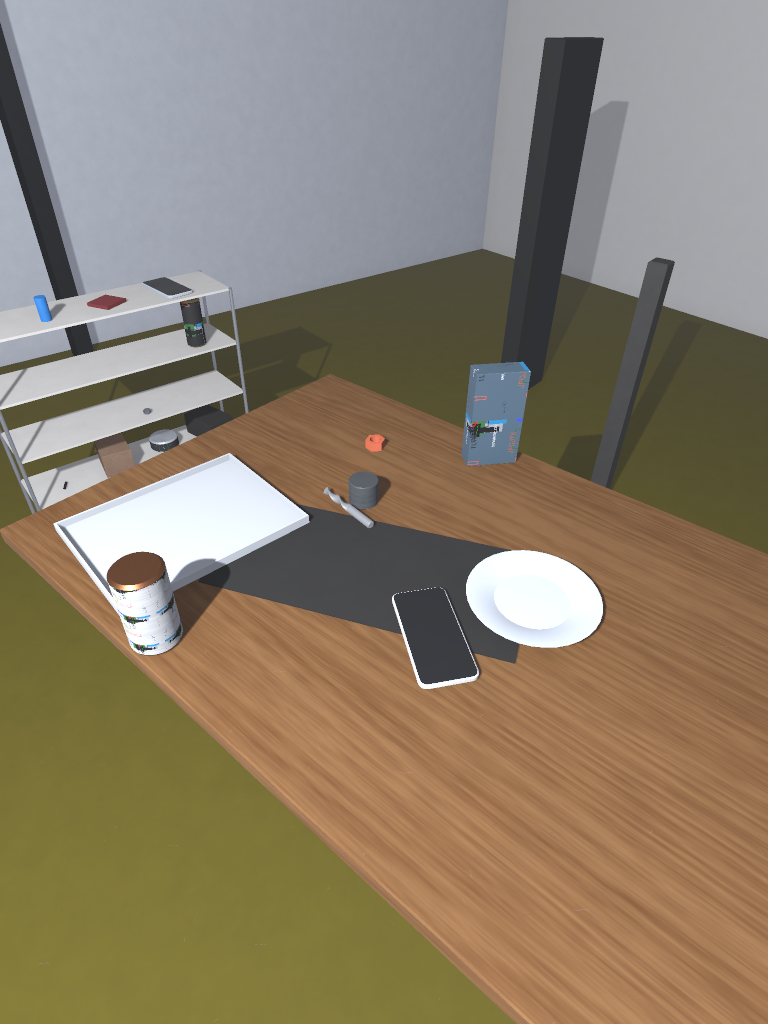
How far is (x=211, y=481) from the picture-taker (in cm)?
108.1

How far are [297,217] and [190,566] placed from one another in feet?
11.055

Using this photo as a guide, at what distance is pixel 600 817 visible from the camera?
25.10 inches

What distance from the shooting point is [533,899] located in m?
0.577

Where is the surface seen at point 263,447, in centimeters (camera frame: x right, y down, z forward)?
(-22.5, -12.0, 117.8)

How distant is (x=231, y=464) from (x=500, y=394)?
19.06 inches

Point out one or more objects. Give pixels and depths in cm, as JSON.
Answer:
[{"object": "tray", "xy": [183, 522], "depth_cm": 99.2}]

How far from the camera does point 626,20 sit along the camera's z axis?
3.457 metres

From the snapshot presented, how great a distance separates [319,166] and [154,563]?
3.583 m

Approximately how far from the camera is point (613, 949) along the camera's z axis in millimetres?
547

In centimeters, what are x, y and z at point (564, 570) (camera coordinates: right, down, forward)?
(25.8, 8.4, 90.3)

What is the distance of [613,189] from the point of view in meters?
3.873

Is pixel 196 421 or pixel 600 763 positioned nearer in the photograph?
pixel 600 763

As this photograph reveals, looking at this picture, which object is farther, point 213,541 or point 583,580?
point 213,541

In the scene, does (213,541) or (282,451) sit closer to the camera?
(213,541)

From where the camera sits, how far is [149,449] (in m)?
1.950

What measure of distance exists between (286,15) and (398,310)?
153.7cm

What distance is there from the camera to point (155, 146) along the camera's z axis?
3.077 meters
